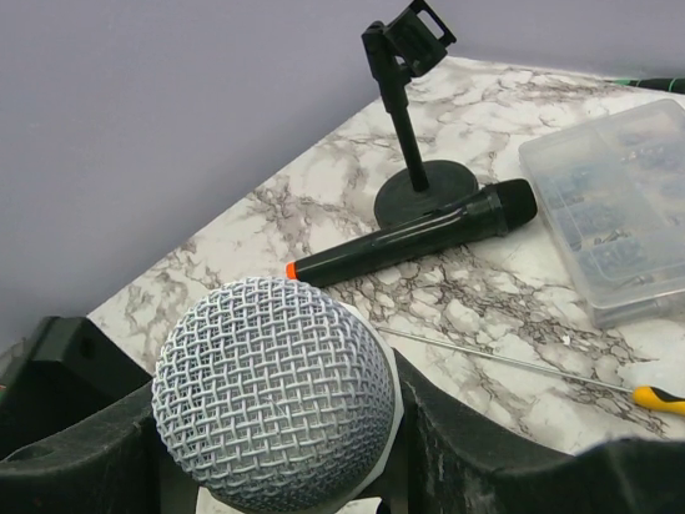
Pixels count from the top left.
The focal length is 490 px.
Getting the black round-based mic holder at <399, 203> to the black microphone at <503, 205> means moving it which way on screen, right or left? right
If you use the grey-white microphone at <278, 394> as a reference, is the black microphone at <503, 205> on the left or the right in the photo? right
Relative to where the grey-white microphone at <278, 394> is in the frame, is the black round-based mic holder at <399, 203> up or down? up
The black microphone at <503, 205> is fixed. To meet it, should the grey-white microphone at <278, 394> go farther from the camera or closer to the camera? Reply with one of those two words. farther
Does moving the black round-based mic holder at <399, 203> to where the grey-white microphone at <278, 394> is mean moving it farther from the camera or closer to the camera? closer
